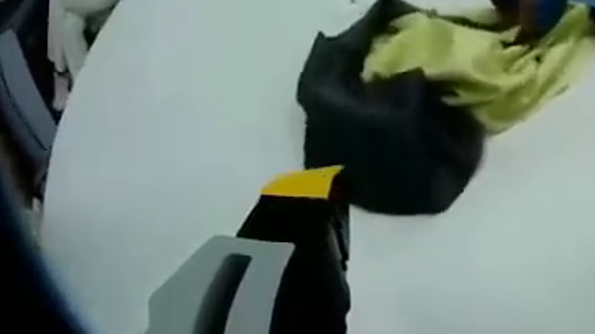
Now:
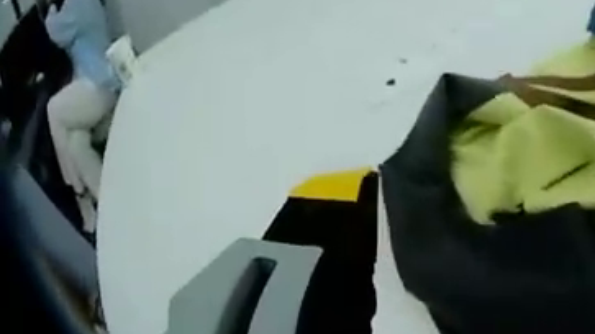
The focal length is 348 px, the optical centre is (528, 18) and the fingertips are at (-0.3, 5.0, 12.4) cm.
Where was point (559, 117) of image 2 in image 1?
[441, 23]
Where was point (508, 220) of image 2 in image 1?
[382, 82]
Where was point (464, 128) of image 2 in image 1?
[386, 32]
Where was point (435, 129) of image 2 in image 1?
[366, 25]
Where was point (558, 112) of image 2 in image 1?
[443, 22]
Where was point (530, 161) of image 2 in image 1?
[412, 48]
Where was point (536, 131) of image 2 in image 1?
[424, 31]
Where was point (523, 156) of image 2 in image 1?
[409, 45]
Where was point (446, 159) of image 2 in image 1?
[365, 46]
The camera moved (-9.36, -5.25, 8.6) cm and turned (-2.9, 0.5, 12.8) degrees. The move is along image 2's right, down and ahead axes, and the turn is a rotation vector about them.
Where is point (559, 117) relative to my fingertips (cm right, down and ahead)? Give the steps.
In image 1: (441, 23)
Lens distortion: small
Corrected for the turn = (441, 23) rotated by (2.9, -0.5, -12.8) degrees = (439, 25)
Shift in x = 439 - 559 = -120 px
Pixels from centre = 439 - 528 = -89 px
Depth = (focal length * move right - pixels from centre * move ahead) / shift = (348 * (-9.36) - (-89) * 8.6) / (-120) = (-3257.28 - (-765.4)) / (-120) = -2491.88 / (-120) = 20.8 cm
Right of the camera ~ 2.0 cm
Down from the camera ~ 6.1 cm
From the fingertips = (right, down, depth) - fingertips = (2.0, 6.1, 20.8) - (-0.3, 5.0, 12.4) = (2.3, 1.1, 8.4) cm
Between the fingers? no
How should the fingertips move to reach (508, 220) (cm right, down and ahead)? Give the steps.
In image 1: (382, 82)
Lens distortion: too large to triangulate
Depth ~ 17.3 cm
Right of the camera ~ -1.1 cm
Down from the camera ~ 11.5 cm
From the fingertips = (right, down, depth) - fingertips = (-1.1, 11.5, 17.3) - (-0.3, 5.0, 12.4) = (-0.8, 6.5, 4.9) cm
Between the fingers? no
